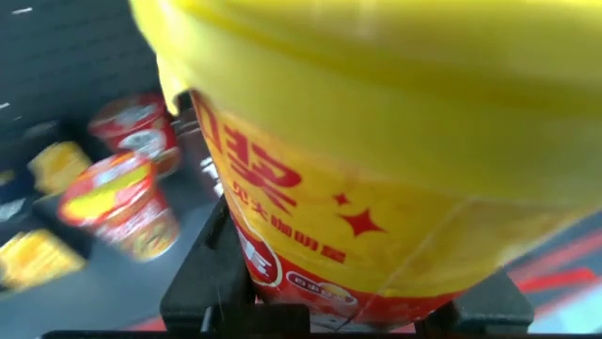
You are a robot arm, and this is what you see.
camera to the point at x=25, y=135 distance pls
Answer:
Approximately 39.8 cm.
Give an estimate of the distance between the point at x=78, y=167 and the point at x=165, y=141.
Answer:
Approximately 13.8 cm.
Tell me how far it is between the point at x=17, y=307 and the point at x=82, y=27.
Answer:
Approximately 33.2 cm.
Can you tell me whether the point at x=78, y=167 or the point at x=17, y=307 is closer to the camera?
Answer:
The point at x=17, y=307.
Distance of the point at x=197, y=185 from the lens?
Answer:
Approximately 44.7 cm.
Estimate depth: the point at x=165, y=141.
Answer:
Approximately 42.5 cm.
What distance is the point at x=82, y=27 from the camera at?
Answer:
Approximately 37.3 cm.
